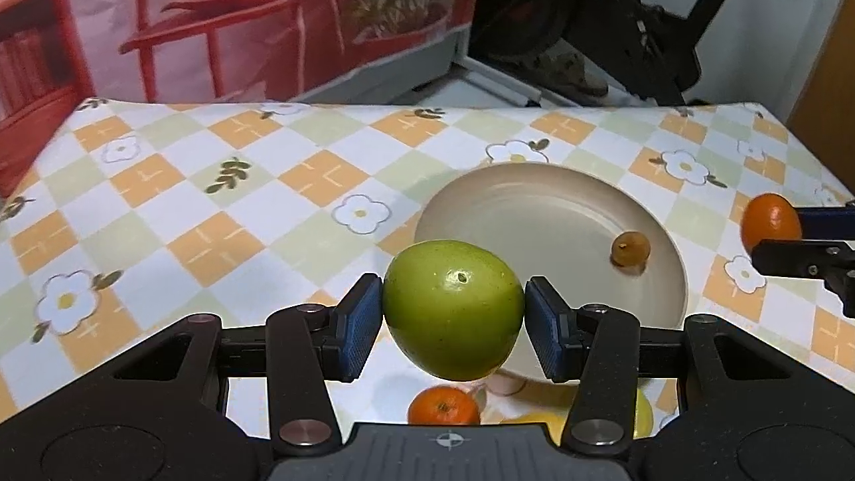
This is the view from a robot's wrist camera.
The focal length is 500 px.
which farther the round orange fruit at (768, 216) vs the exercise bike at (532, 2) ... exercise bike
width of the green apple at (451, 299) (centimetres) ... 4.3
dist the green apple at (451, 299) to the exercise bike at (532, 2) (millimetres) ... 1342
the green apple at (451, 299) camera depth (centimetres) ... 13.5
